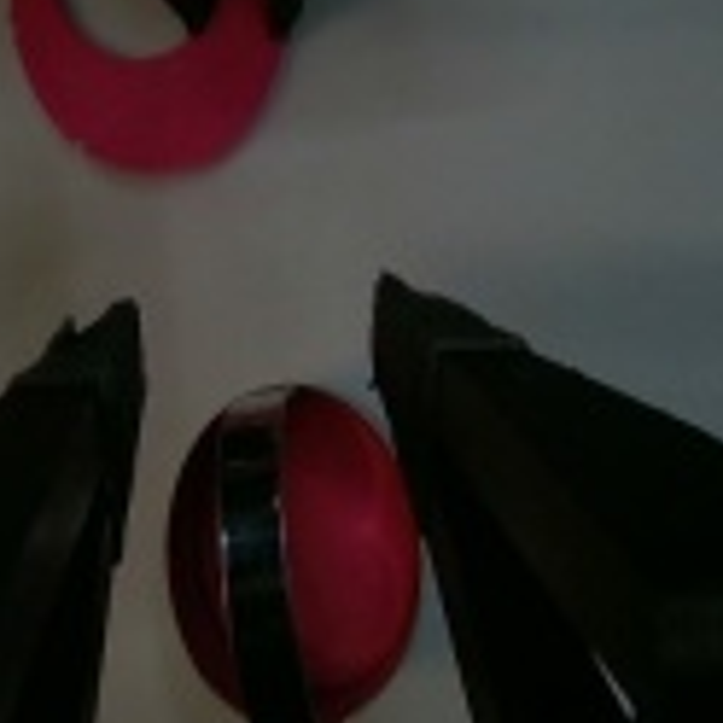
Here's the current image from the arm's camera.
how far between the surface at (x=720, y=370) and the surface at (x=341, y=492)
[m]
0.087 metres.

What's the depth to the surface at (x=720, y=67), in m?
0.218 metres.

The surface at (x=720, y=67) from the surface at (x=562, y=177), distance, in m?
0.039 metres.

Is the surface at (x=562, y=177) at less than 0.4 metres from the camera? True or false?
True.

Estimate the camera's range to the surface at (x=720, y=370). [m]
0.216 metres.

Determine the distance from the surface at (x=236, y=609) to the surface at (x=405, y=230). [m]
0.091 metres.

